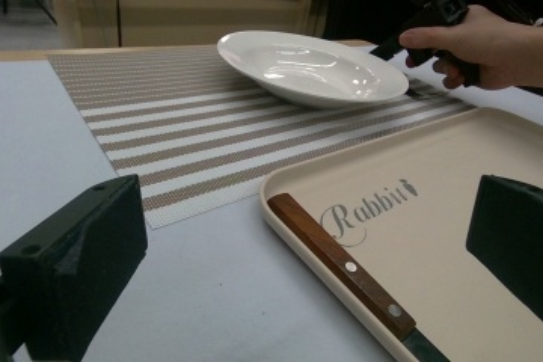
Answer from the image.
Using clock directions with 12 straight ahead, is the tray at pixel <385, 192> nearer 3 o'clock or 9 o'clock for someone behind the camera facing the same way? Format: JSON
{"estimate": "3 o'clock"}
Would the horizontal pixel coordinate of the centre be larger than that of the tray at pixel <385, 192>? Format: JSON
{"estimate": "no"}
